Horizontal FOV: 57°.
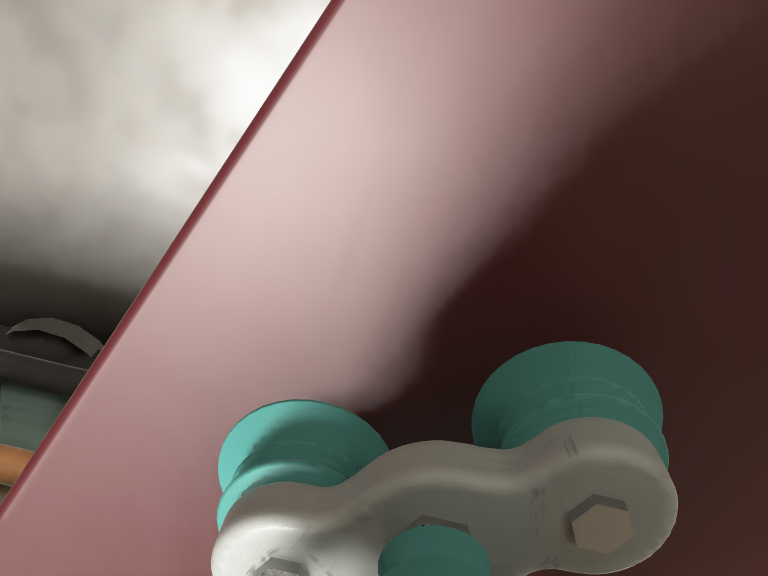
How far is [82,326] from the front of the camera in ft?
1.636

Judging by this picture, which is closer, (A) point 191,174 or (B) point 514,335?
(B) point 514,335

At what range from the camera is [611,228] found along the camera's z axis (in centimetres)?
10.8

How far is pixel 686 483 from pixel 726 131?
0.205 feet

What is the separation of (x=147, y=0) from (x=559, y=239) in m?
0.376

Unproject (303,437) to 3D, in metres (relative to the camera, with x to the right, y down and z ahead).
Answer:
(-0.014, 0.026, 0.122)

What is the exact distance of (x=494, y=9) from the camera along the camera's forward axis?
3.80 inches

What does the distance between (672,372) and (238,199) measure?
2.99 inches

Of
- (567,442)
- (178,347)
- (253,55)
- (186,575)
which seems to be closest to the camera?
(567,442)

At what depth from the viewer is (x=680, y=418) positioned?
120 millimetres

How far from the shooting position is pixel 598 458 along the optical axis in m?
0.096

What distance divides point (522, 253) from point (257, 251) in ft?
0.138

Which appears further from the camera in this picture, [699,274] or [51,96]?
[51,96]

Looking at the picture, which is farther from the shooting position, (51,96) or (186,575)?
(51,96)

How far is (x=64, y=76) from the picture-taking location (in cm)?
42.9

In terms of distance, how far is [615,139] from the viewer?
102 millimetres

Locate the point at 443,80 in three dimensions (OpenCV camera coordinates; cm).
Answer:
(0.8, -3.0, 10.1)

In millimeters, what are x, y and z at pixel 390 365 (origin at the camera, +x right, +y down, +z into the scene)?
(1, 13, 120)

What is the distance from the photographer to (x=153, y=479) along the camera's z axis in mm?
133

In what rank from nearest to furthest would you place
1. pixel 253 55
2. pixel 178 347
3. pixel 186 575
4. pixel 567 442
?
pixel 567 442, pixel 178 347, pixel 186 575, pixel 253 55

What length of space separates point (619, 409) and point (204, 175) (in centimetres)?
38.4

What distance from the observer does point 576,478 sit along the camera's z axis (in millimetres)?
97

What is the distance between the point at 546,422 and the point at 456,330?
0.021 metres
